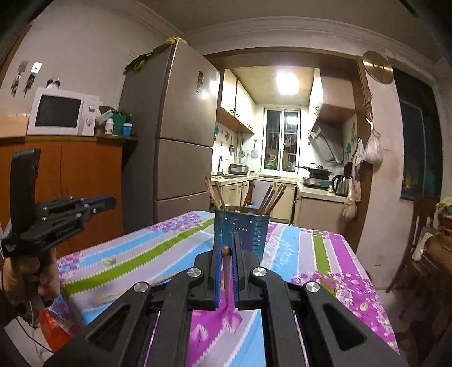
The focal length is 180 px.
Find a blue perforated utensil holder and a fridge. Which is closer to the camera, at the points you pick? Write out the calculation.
Blue perforated utensil holder: pixel (251, 226), depth: about 43.5 cm
Fridge: pixel (170, 97), depth: about 86.1 cm
Depths: 43.5 < 86.1
Closer to the camera: blue perforated utensil holder
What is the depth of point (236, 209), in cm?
51.3
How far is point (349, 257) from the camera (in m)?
0.44
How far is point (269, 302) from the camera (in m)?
0.06
